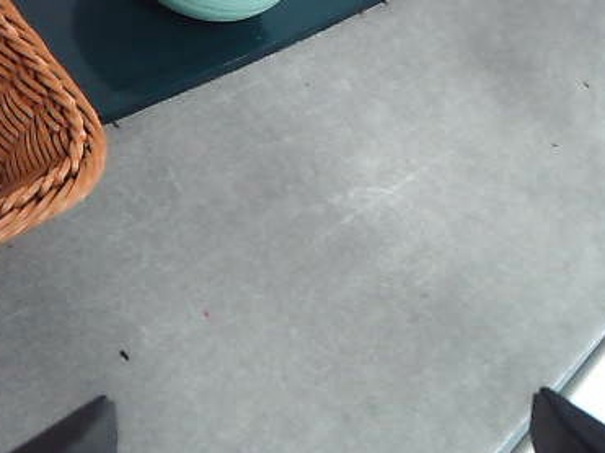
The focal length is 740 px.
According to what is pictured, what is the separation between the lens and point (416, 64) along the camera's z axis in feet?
1.61

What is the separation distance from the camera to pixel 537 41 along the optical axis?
21.60 inches

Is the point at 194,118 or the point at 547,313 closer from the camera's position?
the point at 194,118

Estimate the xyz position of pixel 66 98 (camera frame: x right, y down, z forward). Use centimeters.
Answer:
(-9.7, -5.3, 30.9)

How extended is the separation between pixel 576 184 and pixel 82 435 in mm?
447

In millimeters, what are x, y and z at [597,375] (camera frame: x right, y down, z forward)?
(174, 88, 431)

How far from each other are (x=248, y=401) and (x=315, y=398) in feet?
0.11

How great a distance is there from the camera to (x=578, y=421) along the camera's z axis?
4.15 inches

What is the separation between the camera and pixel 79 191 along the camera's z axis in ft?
0.97

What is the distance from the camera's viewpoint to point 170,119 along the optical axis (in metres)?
0.40

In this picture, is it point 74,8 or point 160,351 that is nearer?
point 160,351

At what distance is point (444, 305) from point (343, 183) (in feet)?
0.29

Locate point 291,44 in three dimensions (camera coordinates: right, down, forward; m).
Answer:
(-0.007, -0.112, 0.459)

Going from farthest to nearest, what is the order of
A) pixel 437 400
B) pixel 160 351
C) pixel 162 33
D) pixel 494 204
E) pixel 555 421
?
1. pixel 494 204
2. pixel 162 33
3. pixel 437 400
4. pixel 160 351
5. pixel 555 421

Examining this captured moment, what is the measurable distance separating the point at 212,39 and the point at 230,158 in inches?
3.08

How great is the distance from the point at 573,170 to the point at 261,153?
8.85 inches

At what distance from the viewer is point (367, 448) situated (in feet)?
1.18

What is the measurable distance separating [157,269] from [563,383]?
0.24 meters

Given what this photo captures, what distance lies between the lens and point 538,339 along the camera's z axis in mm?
425

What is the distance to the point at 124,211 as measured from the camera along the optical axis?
0.37 metres

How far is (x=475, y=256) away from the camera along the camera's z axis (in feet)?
1.43

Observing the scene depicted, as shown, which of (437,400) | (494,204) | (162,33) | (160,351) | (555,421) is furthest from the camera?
(494,204)

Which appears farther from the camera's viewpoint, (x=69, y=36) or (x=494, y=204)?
(x=494, y=204)
